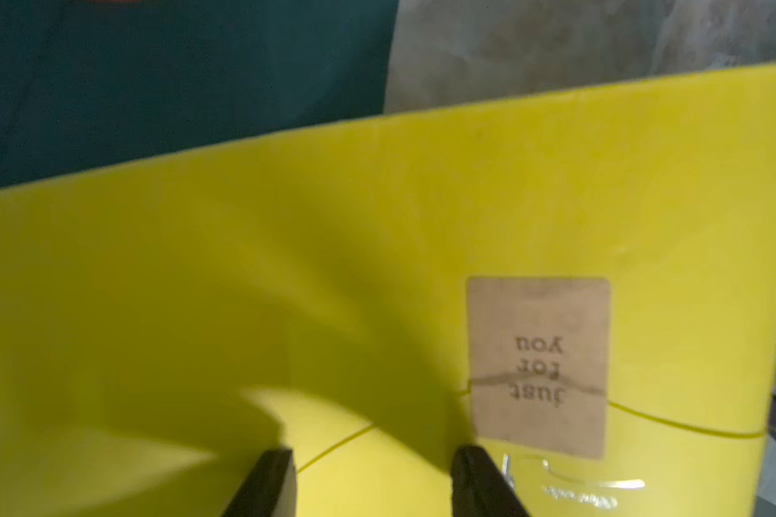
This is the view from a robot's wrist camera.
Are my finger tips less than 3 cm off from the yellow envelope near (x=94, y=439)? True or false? False
